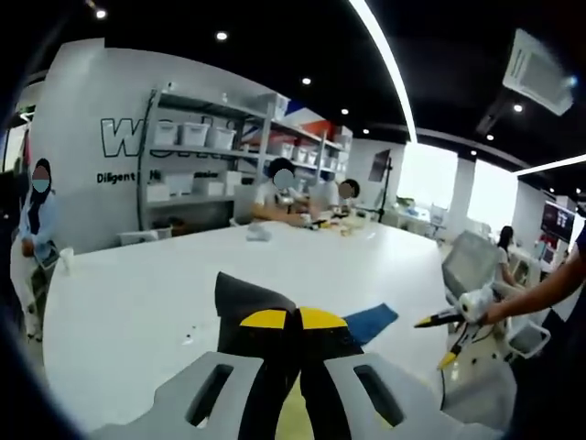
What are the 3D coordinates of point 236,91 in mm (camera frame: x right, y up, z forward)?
(-932, 1998, 2456)

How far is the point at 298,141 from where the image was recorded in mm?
3888

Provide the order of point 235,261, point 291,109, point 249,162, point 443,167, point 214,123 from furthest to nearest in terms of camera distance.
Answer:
point 443,167, point 291,109, point 249,162, point 214,123, point 235,261

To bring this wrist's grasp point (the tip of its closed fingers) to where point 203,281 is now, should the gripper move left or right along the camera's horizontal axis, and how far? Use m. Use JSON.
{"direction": "left", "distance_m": 0.306}

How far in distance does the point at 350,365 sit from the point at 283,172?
5.118 feet

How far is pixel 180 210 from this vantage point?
2.219m

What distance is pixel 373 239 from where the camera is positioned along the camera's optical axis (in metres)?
1.298

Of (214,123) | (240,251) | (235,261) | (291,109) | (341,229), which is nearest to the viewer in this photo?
(235,261)

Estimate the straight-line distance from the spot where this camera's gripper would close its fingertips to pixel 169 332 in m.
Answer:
0.428

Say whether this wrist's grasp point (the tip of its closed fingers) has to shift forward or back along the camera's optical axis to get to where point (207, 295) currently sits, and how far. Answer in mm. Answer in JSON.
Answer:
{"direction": "forward", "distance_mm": 387}

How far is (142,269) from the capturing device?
0.525 metres

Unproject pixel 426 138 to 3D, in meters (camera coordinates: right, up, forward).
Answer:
(3.785, 2.338, 4.377)

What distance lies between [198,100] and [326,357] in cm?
227.2

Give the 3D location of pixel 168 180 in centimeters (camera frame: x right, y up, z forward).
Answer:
(-141.2, 43.3, 179.0)

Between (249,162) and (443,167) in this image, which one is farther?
(443,167)

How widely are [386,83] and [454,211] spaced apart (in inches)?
155.64

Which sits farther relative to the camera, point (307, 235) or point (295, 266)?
point (307, 235)

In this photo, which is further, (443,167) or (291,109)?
(443,167)

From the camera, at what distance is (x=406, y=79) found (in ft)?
7.166

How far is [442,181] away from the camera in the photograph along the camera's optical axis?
429.2 cm

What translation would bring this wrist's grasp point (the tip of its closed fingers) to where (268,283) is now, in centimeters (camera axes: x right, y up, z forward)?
(-9.3, -17.2, 51.8)

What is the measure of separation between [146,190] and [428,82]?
159.97 inches

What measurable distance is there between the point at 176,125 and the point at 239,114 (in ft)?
3.171

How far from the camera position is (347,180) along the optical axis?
2333 mm

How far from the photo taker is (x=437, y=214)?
14.498 ft

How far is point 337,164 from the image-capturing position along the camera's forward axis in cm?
431.0

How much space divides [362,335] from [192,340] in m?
0.432
